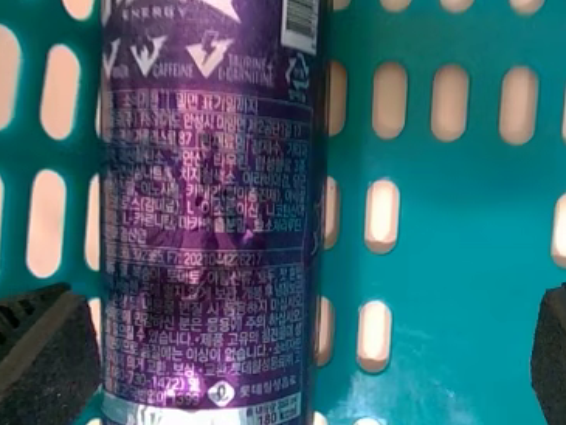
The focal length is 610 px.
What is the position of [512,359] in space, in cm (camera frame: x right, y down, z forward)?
(6.9, 4.4, 17.3)

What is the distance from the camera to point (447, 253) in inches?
6.94

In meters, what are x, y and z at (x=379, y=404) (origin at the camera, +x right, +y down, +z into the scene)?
(0.030, 0.060, 0.183)

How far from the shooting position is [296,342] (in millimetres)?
153

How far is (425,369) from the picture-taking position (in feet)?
0.59

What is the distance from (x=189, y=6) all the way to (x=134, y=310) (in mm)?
69

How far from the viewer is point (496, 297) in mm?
173

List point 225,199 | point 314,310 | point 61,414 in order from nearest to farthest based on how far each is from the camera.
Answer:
point 61,414
point 225,199
point 314,310

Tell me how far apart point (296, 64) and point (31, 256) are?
77mm

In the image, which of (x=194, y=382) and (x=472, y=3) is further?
(x=472, y=3)

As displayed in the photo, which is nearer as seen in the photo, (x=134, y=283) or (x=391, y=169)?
(x=134, y=283)

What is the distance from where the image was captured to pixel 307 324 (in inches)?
6.23

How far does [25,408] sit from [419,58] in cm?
13.6

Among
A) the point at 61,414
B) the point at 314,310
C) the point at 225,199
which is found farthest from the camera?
the point at 314,310

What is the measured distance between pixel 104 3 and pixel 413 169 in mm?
92

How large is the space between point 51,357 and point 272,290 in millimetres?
56

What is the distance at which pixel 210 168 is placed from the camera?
0.14 metres

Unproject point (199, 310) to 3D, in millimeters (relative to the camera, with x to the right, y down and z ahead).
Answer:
(-19, 23, 141)

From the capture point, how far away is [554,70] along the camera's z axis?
16.7 cm

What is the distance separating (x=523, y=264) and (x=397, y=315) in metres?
0.04

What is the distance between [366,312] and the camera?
7.19 inches

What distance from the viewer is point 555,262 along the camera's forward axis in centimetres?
16.9
